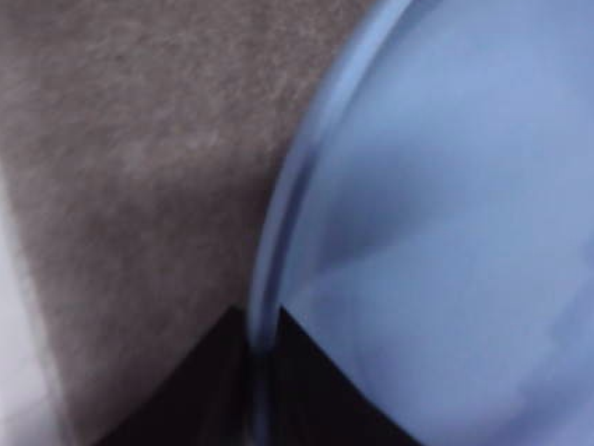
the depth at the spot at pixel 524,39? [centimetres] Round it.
16
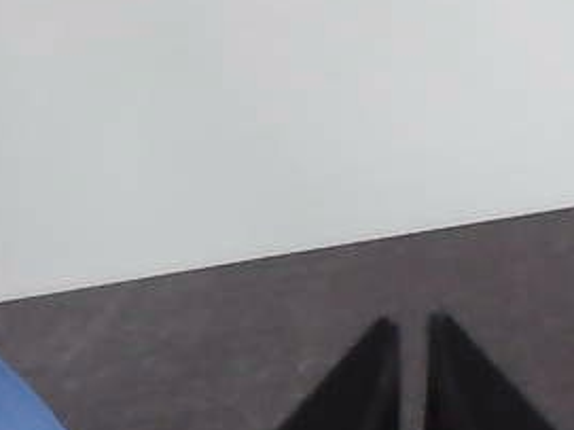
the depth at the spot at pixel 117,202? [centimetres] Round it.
78
